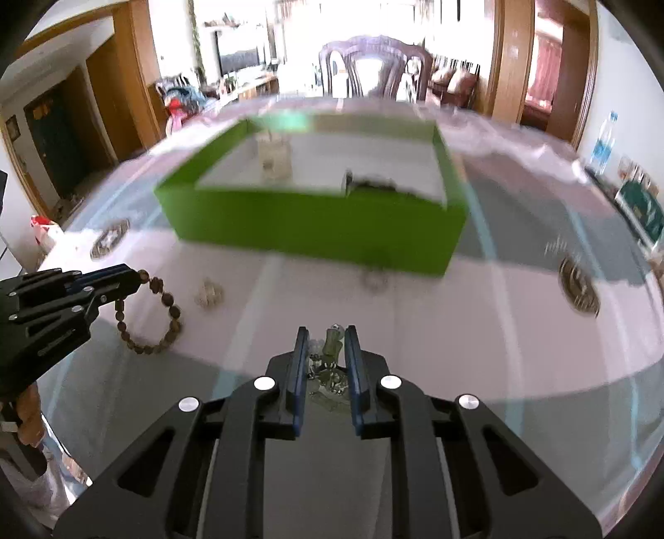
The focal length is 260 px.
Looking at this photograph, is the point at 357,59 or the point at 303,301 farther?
the point at 357,59

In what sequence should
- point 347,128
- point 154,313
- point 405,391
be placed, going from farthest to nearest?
point 347,128
point 154,313
point 405,391

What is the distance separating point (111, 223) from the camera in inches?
11.82

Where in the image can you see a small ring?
[374,281]

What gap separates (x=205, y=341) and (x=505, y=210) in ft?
1.173

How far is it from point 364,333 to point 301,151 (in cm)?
28.5

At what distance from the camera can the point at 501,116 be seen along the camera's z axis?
4.743ft

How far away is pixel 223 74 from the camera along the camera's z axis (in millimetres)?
2985

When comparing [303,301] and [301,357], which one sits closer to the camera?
[301,357]

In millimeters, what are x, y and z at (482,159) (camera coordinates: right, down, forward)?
(264, -188, 348)

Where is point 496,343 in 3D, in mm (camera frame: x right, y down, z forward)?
(131, 57, 160)

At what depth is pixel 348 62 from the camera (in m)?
0.753

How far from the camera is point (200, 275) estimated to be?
219mm

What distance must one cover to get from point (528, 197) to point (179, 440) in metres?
0.424

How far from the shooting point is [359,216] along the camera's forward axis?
172mm

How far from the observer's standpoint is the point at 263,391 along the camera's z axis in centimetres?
7.1

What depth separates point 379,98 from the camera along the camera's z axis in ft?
2.004

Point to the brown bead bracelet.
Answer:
[158,315]

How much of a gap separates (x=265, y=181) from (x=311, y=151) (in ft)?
0.284
